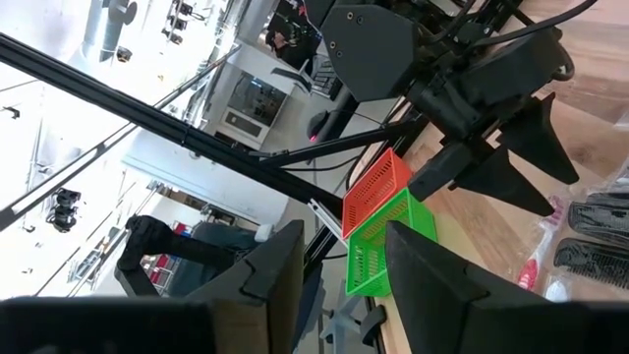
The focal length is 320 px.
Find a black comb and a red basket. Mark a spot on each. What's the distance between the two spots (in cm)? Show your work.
Black comb: at (597, 261), depth ≈ 25.4 cm
Red basket: at (385, 178), depth ≈ 57.7 cm
Difference in the image plane ≈ 11.8 cm
Depth difference = 57.7 - 25.4 = 32.3 cm
Total distance = √(difference in the image plane² + depth difference²) = √(11.8² + 32.3²) = 34.4 cm
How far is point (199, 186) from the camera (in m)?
4.419
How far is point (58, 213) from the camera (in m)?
4.526
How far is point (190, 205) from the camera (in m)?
4.926
